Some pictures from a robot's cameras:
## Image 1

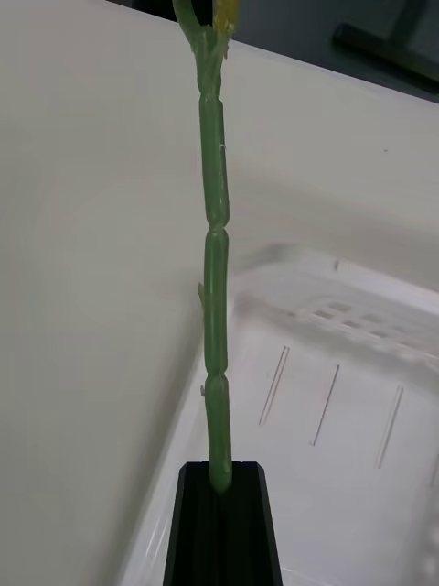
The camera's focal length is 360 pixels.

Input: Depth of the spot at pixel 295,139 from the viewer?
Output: Roughly 14.0 inches.
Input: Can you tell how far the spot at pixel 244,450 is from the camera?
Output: Roughly 12.6 inches.
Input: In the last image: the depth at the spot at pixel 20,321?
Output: Roughly 13.3 inches.
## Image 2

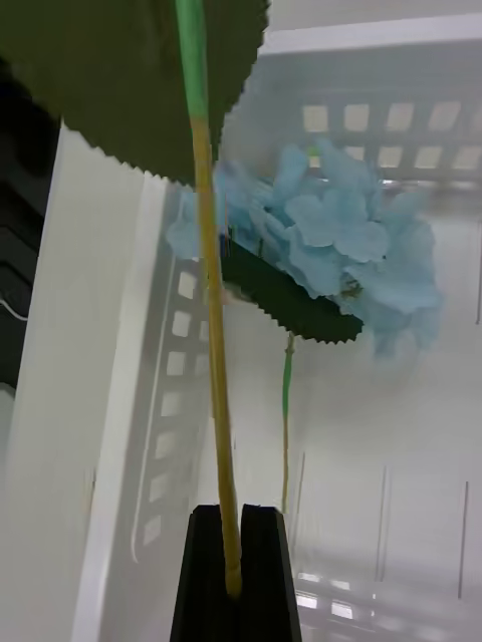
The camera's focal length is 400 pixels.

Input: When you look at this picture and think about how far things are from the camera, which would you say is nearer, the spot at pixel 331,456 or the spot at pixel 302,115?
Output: The spot at pixel 302,115.
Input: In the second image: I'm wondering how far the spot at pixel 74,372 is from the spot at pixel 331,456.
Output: Roughly 8.9 inches.
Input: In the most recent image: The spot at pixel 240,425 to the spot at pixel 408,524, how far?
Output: Roughly 5.2 inches.
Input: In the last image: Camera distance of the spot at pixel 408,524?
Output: Roughly 10.3 inches.
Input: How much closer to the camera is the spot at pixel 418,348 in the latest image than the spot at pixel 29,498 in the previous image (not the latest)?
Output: 1.8 inches.
